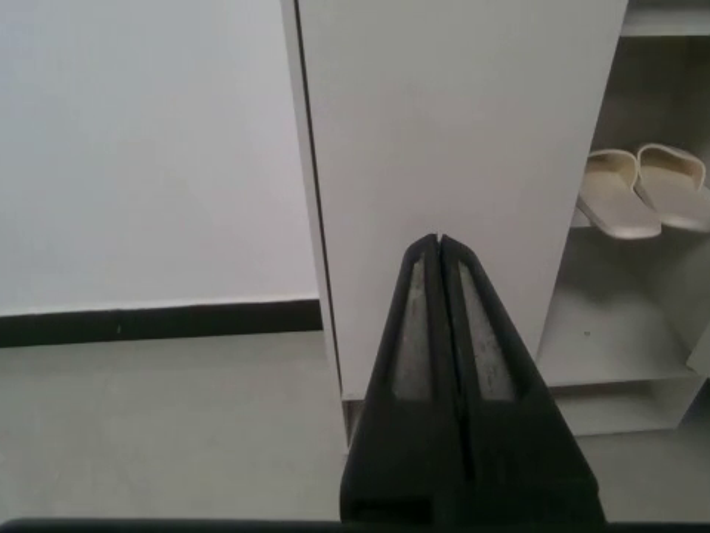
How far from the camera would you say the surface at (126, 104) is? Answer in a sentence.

The surface at (126, 104) appears at a camera distance of 21.9 inches.

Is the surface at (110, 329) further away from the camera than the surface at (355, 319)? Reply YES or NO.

YES

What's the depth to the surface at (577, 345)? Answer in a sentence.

The distance between the lens and the surface at (577, 345) is 21.8 inches.

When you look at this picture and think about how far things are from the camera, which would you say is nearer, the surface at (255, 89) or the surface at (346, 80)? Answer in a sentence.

Depth-wise, of the surface at (255, 89) and the surface at (346, 80), the nearer is the surface at (346, 80).

